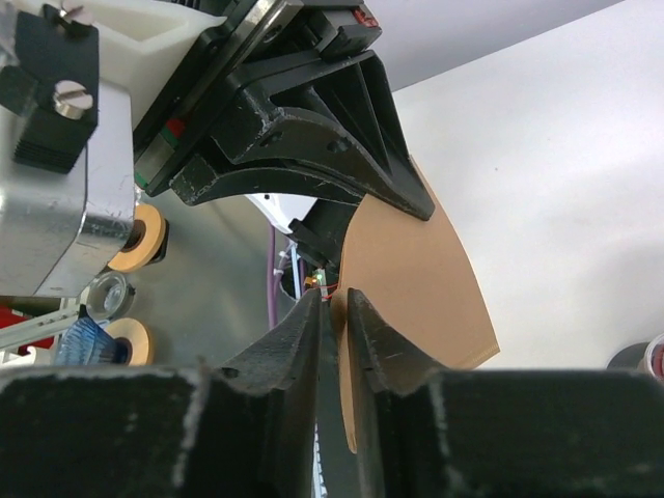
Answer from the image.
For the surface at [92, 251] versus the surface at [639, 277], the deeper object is the surface at [639, 277].
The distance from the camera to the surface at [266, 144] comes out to 12.3 cm.
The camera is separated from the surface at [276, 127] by 11.5 cm.
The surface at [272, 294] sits 56.0 cm from the camera.
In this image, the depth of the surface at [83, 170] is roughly 7.8 cm.
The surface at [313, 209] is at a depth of 42.0 cm.
